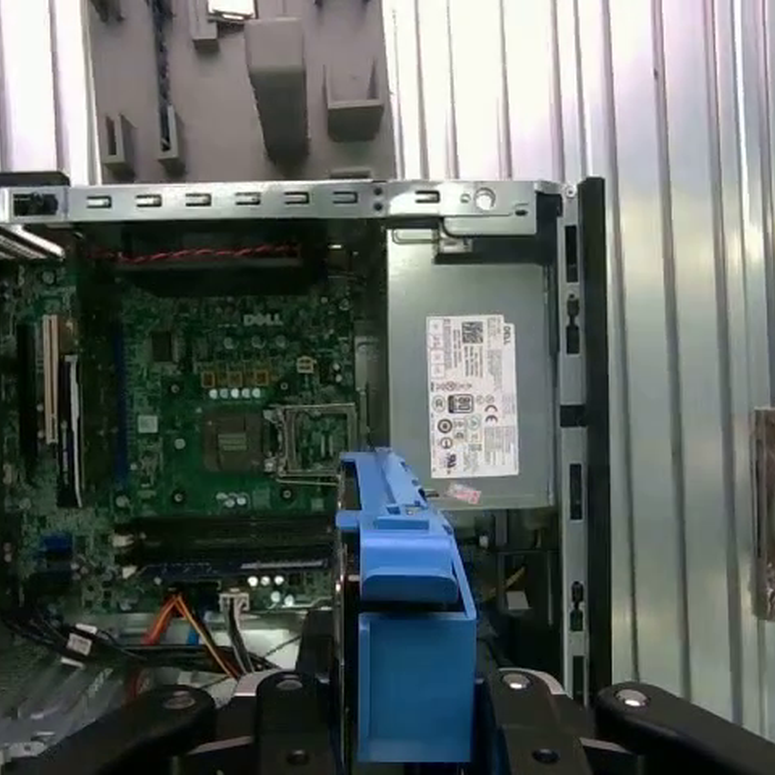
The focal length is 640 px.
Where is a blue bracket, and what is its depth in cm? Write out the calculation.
Position in the image: (415, 645)
Opposite edges: (363, 610), (472, 601)
Size in pixels = sqrt((472 - 363)^2 + (610 - 601)^2) = 109 px
True size ≈ 2.1 cm
Depth = focal length * true size / size in pixels = 640 * 2.1 / 109 = 12.3 cm
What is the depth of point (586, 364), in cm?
30.5
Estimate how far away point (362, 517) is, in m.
0.142
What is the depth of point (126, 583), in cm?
43.7
